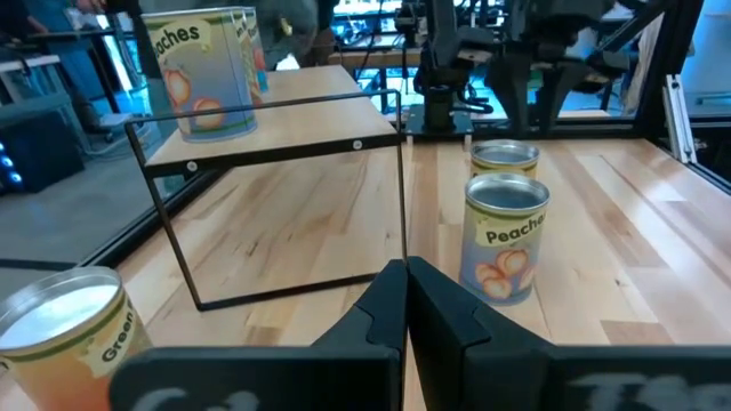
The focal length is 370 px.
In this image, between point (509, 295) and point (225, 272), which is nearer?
point (509, 295)

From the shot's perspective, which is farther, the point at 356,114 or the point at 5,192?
the point at 5,192

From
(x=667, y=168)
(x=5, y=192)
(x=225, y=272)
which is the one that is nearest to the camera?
(x=225, y=272)

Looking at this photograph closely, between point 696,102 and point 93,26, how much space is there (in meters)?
5.47

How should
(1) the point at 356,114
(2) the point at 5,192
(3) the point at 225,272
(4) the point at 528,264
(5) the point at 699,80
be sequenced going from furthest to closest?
1. (5) the point at 699,80
2. (2) the point at 5,192
3. (3) the point at 225,272
4. (1) the point at 356,114
5. (4) the point at 528,264

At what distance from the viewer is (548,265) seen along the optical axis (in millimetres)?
372

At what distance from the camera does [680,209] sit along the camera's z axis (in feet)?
1.45

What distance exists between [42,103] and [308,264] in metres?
3.55

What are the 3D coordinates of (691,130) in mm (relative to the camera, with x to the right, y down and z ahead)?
(545, -133, 618)

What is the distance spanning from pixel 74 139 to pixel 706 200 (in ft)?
11.98

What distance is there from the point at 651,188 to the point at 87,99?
4228mm

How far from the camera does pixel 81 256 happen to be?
1845 millimetres

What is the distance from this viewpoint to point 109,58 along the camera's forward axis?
3425 millimetres

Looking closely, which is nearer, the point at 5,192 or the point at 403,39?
the point at 403,39

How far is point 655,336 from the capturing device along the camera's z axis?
11.44 inches

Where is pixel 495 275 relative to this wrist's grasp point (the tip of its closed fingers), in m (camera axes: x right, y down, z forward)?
(0.097, 0.037, 0.204)

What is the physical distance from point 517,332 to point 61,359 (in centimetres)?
24.2

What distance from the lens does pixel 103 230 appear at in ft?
6.77

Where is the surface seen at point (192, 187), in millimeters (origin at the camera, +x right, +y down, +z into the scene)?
(-266, -32, 556)

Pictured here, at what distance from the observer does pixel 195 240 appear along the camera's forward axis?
45.0 centimetres

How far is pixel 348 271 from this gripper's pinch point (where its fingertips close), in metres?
0.28

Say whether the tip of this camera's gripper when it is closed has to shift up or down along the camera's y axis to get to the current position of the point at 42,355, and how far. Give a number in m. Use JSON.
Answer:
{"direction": "down", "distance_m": 0.058}

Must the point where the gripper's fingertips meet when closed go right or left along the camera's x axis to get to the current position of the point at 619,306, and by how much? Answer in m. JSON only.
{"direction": "right", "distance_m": 0.208}

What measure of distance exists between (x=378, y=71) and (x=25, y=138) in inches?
97.18

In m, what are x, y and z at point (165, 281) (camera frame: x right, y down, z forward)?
(-0.214, 0.076, 0.386)

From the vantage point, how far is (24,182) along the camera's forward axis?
2512 mm

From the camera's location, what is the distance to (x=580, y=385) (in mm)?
36
